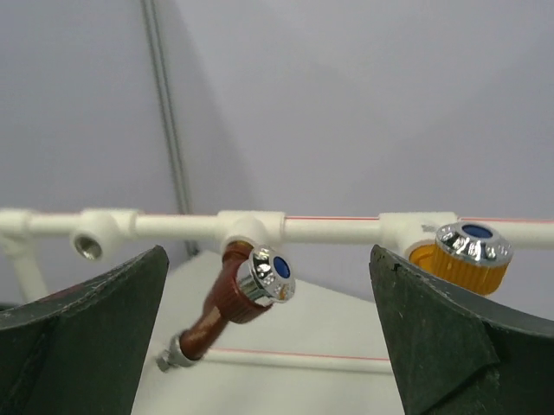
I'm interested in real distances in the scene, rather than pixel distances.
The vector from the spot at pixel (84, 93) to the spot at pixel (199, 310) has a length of 561 mm.
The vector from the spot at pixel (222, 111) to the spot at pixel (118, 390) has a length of 805 mm.
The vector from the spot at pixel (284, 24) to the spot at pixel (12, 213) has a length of 581 mm.
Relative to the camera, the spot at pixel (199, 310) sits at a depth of 801 mm.
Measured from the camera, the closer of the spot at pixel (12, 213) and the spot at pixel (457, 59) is the spot at pixel (12, 213).
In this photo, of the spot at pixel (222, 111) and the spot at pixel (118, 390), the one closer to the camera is the spot at pixel (118, 390).
